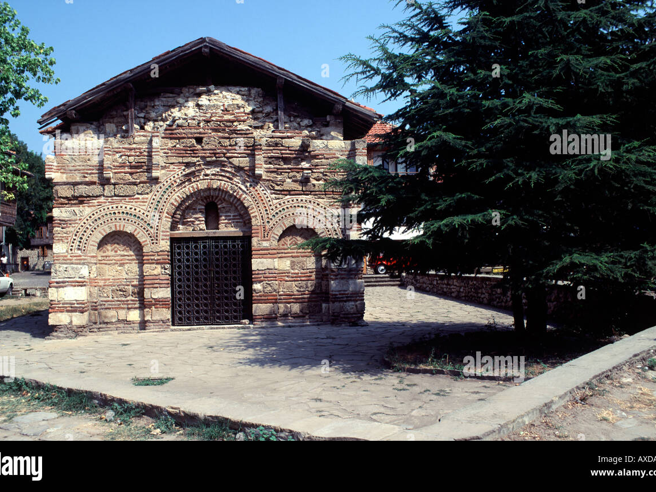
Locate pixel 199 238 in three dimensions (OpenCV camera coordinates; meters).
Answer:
(-2.88, -0.17, 10.93)

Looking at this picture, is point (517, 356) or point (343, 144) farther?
point (343, 144)

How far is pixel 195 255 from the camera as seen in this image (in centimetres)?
1090

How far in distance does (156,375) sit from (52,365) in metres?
1.95

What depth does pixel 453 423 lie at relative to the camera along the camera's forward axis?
321 centimetres

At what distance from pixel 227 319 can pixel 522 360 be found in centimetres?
668

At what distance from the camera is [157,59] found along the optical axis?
10.4 meters

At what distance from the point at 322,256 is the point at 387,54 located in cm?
299

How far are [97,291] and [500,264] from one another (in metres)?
8.39

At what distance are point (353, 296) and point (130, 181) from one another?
5.48 m

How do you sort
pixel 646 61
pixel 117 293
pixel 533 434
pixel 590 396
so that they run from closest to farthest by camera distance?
1. pixel 533 434
2. pixel 590 396
3. pixel 646 61
4. pixel 117 293

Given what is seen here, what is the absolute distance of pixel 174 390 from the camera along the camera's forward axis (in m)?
5.38

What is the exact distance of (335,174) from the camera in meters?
10.9

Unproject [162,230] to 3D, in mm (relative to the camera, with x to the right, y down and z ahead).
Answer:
(-3595, -346, 10594)

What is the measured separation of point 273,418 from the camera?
362 centimetres

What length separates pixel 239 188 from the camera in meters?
10.8

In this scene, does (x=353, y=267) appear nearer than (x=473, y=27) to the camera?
No

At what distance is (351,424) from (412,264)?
4017 millimetres

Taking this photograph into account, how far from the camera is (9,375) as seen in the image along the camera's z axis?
5765 millimetres

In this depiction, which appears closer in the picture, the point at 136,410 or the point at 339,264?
the point at 136,410

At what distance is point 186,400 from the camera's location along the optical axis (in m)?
4.32

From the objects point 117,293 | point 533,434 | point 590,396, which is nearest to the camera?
point 533,434

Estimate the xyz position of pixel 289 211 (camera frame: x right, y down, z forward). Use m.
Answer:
(-0.85, -0.76, 10.88)
